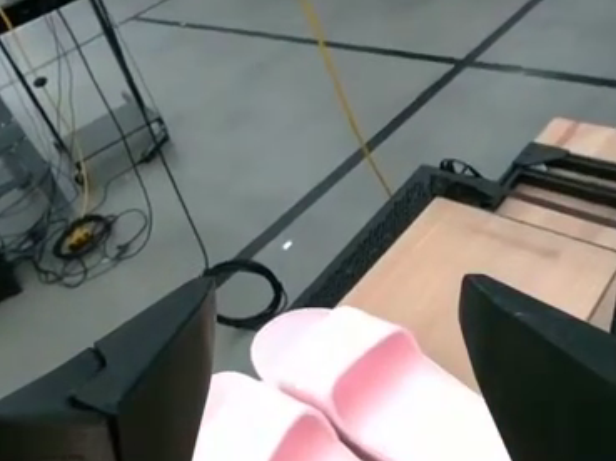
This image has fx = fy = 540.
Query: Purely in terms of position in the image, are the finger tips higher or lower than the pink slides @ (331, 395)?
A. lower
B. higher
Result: B
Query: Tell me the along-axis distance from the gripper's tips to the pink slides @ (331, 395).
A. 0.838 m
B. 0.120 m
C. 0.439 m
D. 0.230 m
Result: D
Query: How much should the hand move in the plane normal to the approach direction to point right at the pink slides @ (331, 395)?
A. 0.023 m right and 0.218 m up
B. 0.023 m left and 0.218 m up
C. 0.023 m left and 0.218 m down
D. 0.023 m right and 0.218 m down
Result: D
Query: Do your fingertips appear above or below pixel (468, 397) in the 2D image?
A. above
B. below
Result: A
